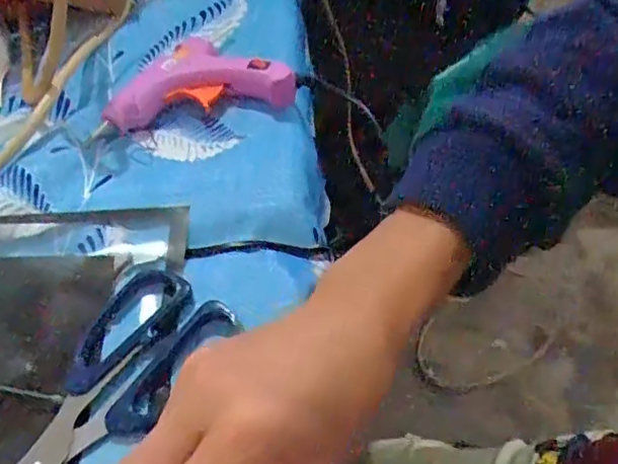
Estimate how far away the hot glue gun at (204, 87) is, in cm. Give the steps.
Opposite edges: (103, 111), (296, 75)
Physical size ≈ 14.1 cm
Size in pixels = √((296 − 103)² + (111 − 75)²) = 196 px
Focal length ≈ 570 px
Distance = focal length × physical size / size in pixels = 570 × 14.1 / 196 = 41.0 cm
